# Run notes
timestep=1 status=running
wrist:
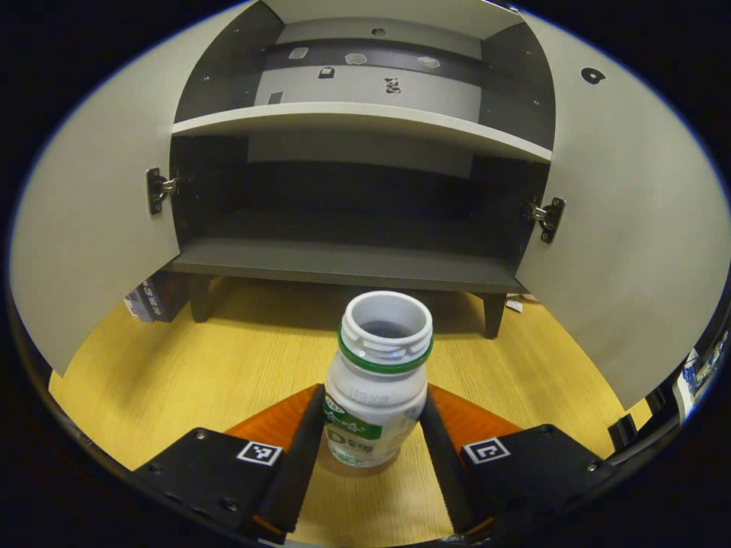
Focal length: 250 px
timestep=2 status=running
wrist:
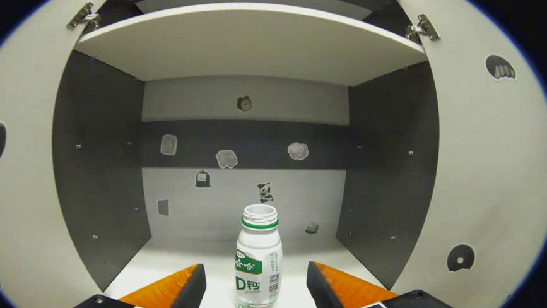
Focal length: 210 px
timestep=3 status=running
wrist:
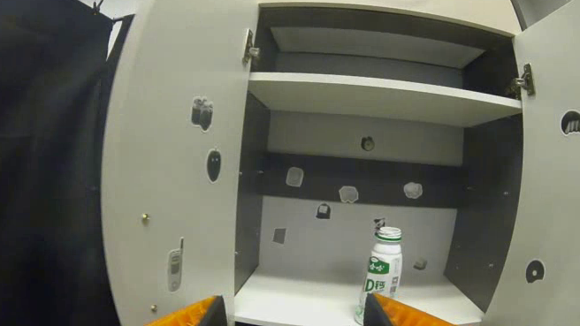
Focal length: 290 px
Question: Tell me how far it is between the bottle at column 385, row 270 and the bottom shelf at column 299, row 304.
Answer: approximately 20.1 cm

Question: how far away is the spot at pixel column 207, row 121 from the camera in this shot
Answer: approximately 30.0 cm

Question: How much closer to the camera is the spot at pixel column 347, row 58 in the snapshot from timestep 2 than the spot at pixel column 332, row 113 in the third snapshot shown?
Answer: 37.0 cm

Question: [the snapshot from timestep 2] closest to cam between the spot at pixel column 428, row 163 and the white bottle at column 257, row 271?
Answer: the white bottle at column 257, row 271

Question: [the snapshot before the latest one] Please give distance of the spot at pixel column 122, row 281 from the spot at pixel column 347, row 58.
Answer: approximately 59.7 cm

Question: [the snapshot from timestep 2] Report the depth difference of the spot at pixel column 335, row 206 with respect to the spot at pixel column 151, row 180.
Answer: approximately 7.9 cm

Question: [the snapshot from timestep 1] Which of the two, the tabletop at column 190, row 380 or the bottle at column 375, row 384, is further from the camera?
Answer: the tabletop

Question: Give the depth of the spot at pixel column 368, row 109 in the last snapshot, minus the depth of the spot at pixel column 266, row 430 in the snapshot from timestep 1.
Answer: 50.5 cm

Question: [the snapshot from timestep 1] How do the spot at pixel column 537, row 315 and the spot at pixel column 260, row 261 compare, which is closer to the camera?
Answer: the spot at pixel column 260, row 261

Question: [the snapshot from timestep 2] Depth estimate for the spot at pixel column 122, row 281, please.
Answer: approximately 21.1 cm

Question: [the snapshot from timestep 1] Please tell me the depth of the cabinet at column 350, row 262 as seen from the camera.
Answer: approximately 26.8 cm

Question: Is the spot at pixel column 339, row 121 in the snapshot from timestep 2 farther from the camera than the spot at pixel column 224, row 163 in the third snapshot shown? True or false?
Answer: true

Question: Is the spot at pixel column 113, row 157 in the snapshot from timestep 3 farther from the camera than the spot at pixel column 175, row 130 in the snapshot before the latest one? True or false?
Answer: false

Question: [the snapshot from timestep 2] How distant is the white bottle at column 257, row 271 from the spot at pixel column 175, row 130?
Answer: approximately 36.7 cm

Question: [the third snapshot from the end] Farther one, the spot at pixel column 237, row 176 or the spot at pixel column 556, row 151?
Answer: the spot at pixel column 237, row 176

